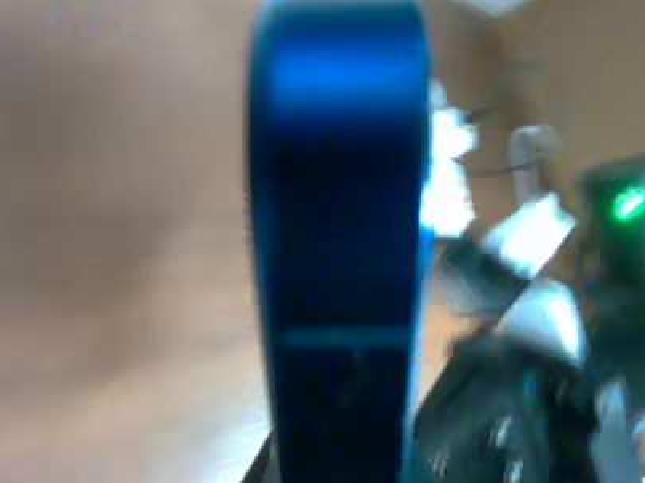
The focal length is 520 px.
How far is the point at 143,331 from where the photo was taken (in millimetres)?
344

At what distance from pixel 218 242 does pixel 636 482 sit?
0.302 meters

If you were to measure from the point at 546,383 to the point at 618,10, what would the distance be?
853 millimetres

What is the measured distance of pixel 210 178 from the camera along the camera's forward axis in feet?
1.362

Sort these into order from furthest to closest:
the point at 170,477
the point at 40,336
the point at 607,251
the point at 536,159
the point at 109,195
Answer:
1. the point at 536,159
2. the point at 109,195
3. the point at 170,477
4. the point at 40,336
5. the point at 607,251

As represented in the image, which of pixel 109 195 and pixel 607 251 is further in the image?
pixel 109 195

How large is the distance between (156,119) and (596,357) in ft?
1.096

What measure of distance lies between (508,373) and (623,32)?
833 millimetres

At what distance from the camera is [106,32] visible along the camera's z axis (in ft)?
1.283

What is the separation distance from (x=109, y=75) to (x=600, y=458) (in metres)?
0.382

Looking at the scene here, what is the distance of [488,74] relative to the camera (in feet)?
2.778

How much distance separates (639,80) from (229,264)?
754mm

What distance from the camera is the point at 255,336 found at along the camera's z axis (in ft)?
1.309

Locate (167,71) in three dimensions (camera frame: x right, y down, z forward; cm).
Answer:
(-12.3, -13.6, 41.7)

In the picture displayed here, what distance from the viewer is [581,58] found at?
0.873 meters

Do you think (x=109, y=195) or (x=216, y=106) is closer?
(x=109, y=195)

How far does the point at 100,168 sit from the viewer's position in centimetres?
35.7

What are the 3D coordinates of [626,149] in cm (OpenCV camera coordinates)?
(49.5, -15.0, 81.9)

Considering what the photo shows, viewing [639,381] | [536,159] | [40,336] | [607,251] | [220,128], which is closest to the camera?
[639,381]

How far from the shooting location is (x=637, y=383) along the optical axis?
8.95 inches

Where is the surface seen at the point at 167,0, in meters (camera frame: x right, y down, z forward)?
(-0.130, -0.202, 0.438)

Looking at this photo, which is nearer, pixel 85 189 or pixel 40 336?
pixel 40 336

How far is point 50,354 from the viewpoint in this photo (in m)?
0.305
